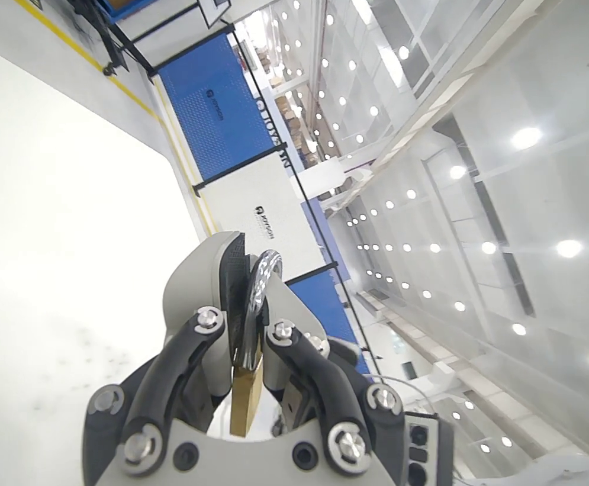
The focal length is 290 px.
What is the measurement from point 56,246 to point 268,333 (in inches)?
12.23

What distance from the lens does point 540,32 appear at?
11.561 ft

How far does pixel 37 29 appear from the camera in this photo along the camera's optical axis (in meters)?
1.450

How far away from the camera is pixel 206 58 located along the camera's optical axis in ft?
8.831

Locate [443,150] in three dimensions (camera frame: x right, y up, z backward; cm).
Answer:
(285.1, 176.8, -587.8)

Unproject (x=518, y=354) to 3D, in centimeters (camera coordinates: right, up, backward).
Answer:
(436.2, -216.5, -574.5)

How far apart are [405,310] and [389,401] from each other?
29.674 feet

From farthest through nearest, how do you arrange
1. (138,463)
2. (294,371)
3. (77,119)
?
(77,119) → (294,371) → (138,463)

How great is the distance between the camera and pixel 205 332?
0.104 m

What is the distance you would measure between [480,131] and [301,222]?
4.191 m

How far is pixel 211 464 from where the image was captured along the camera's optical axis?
0.066 m

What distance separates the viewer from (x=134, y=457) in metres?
0.060

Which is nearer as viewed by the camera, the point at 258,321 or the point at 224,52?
the point at 258,321

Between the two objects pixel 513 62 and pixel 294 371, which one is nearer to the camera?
pixel 294 371

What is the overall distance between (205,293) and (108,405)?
0.179ft

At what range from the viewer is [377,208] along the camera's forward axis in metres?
8.230

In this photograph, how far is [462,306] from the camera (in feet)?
22.094

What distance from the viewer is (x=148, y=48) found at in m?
2.809

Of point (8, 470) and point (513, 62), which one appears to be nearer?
point (8, 470)

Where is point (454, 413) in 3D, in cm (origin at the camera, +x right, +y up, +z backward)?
(367.5, -388.7, -654.1)

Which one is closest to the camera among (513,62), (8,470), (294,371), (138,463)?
(138,463)

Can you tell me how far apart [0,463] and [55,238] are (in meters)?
0.221

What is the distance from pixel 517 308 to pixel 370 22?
19.627ft
